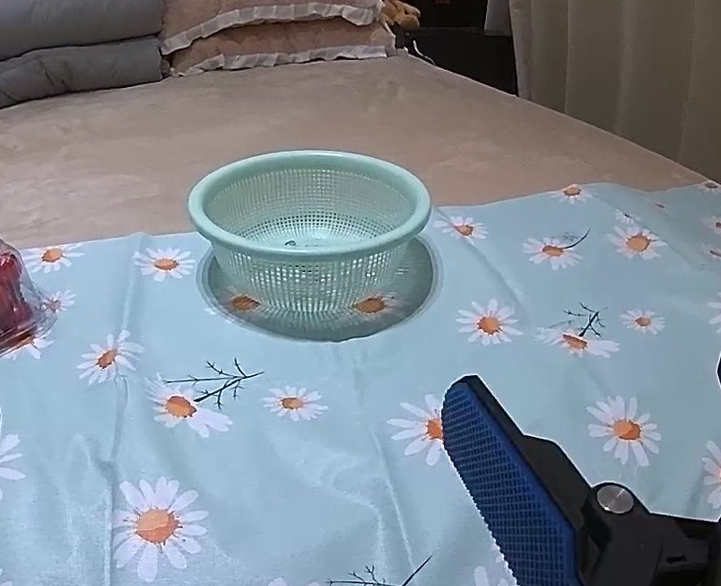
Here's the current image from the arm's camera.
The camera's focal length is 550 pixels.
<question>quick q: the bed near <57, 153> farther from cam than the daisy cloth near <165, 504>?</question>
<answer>yes</answer>
